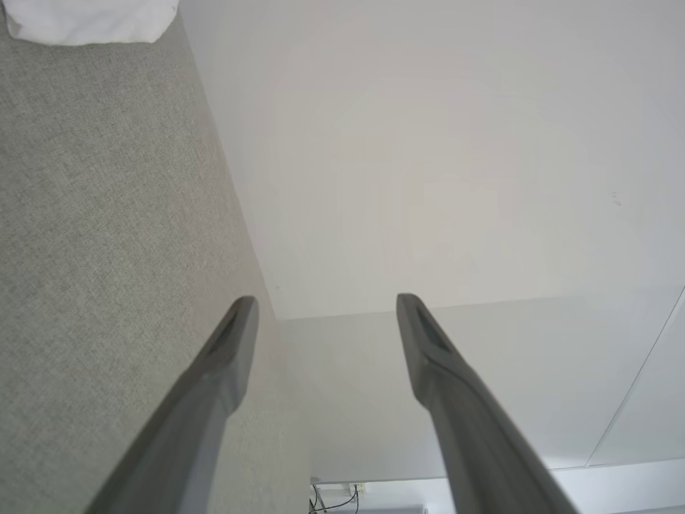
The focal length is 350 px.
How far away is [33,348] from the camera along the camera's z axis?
0.455 feet

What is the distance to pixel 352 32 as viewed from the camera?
20.49 inches

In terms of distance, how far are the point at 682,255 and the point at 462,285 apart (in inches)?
18.23

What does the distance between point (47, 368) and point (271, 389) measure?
31.8 centimetres

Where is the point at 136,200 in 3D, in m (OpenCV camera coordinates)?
(-0.129, -0.036, 0.214)

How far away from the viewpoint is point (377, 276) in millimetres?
763

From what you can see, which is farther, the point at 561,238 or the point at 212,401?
the point at 561,238

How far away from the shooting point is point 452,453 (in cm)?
6.7

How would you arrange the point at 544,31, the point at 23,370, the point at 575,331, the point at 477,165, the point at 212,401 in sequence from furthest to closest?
1. the point at 575,331
2. the point at 477,165
3. the point at 544,31
4. the point at 23,370
5. the point at 212,401

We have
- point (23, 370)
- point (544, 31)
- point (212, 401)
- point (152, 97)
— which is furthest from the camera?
point (544, 31)

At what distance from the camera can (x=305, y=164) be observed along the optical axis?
62.8 centimetres

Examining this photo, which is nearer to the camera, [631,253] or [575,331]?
[631,253]

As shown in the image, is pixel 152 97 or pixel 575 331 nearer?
pixel 152 97

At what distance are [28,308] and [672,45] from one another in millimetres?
812

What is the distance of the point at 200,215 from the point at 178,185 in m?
0.037

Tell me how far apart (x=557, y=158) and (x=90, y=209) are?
0.690 m

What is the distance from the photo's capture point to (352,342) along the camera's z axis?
96.7 cm

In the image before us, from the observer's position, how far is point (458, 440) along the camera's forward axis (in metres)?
0.065

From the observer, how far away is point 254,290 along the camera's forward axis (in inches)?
16.50

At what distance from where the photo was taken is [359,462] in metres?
1.299

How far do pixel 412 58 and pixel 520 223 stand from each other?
36.9 cm

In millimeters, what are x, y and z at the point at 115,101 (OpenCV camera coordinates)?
(-137, -95, 206)

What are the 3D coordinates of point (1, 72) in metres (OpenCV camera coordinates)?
(-0.143, -0.078, 0.137)
